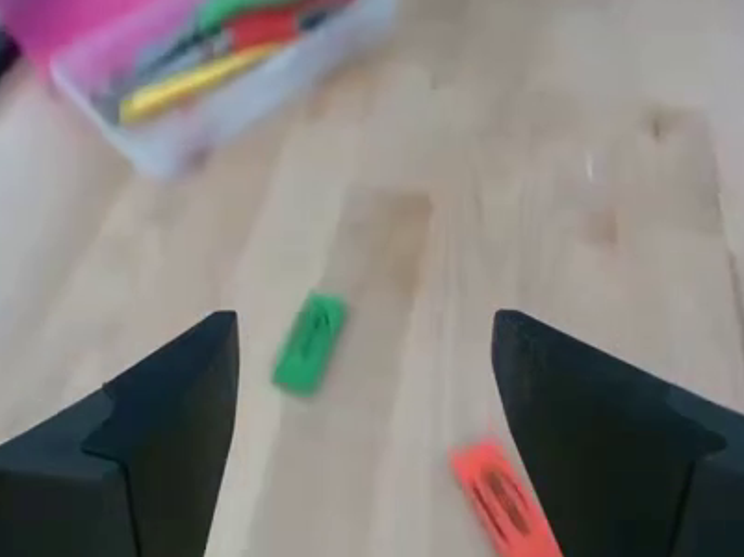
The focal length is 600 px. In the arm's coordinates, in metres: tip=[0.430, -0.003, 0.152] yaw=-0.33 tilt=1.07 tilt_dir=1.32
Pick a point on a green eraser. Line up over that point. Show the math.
Green eraser: pixel (316, 331)
Where the gripper would land: (402, 553)
Gap right in the picture ≈ -0.030 m
Gap up in the picture ≈ 0.094 m
Picture right, in the arm's axes = (cos(yaw), sin(yaw)) = (cos(-0.33), sin(-0.33)) = (0.946, -0.324)
Picture up, in the arm's axes = (-sin(yaw), cos(yaw)) = (0.324, 0.946)
Move = gap right × picture right + gap up × picture up = -0.030 × (0.946, -0.324) + 0.094 × (0.324, 0.946) = (0.002, 0.099) m
New position = tip + move = (0.430, -0.003) + (0.002, 0.099) = (0.432, 0.096) m
Distance to move = √(0.002² + 0.099²) = 0.099 m
Lined up before moving (within 0.02 m)? 0.099 ≥ 0.02, so no
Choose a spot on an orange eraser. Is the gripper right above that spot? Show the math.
Orange eraser: pixel (514, 520)
Where the gripper would land: (402, 553)
Gap right in the picture ≈ 0.043 m
Gap up in the picture ≈ 0.008 m
Picture right, in the arm's axes = (cos(yaw), sin(yaw)) = (cos(-0.33), sin(-0.33)) = (0.946, -0.324)
Picture up, in the arm's axes = (-sin(yaw), cos(yaw)) = (0.324, 0.946)
Move = gap right × picture right + gap up × picture up = 0.043 × (0.946, -0.324) + 0.008 × (0.324, 0.946) = (0.043, -0.006) m
New position = tip + move = (0.430, -0.003) + (0.043, -0.006) = (0.473, -0.009) m
Distance to move = √(0.043² + (-0.006)²) = 0.043 m
Lined up (within 0.02 m)? 0.043 ≥ 0.02, so no
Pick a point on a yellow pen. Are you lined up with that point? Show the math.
Yellow pen: pixel (154, 97)
Where the gripper would land: (402, 553)
Gap right in the picture ≈ -0.138 m
Gap up in the picture ≈ 0.278 m
Picture right, in the arm's axes = (cos(yaw), sin(yaw)) = (cos(-0.33), sin(-0.33)) = (0.946, -0.324)
Picture up, in the arm's axes = (-sin(yaw), cos(yaw)) = (0.324, 0.946)
Move = gap right × picture right + gap up × picture up = -0.138 × (0.946, -0.324) + 0.278 × (0.324, 0.946) = (-0.040, 0.308) m
New position = tip + move = (0.430, -0.003) + (-0.040, 0.308) = (0.390, 0.305) m
Distance to move = √((-0.040)² + 0.308²) = 0.311 m
Lined up (within 0.02 m)? 0.311 ≥ 0.02, so no
